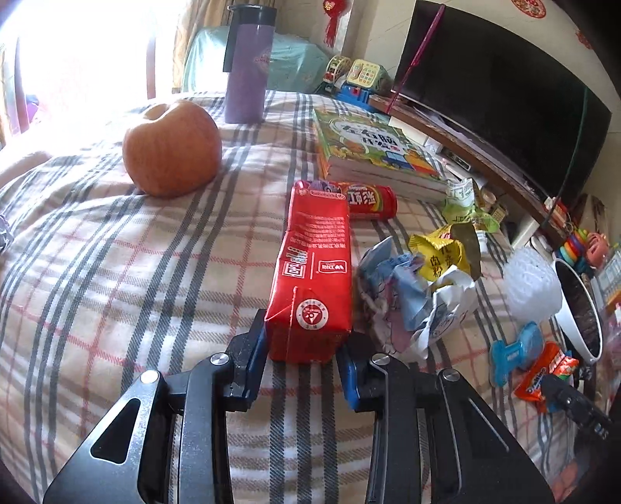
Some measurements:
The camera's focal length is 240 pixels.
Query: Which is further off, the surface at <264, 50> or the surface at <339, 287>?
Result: the surface at <264, 50>
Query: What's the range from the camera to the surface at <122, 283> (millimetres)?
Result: around 120 mm
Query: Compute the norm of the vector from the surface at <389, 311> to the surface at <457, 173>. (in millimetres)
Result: around 1146 mm
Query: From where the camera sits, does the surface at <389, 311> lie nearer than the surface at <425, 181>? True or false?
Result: true
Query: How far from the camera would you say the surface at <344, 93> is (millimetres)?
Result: around 1274 mm
